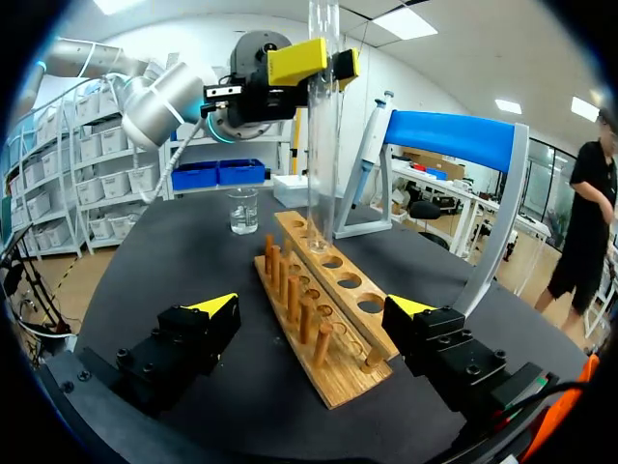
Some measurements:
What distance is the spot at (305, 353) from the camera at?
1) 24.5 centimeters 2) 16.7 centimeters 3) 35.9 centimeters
2) 16.7 centimeters
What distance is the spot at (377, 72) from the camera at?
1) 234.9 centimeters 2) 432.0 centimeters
1) 234.9 centimeters
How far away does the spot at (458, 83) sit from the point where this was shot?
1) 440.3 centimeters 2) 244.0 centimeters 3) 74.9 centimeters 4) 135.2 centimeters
2) 244.0 centimeters
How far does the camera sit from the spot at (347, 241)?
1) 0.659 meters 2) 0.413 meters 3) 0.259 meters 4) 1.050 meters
2) 0.413 meters
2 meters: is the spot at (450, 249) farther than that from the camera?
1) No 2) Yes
1) No
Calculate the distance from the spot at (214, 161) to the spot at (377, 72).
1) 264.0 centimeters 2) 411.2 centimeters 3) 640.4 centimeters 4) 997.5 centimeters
1) 264.0 centimeters
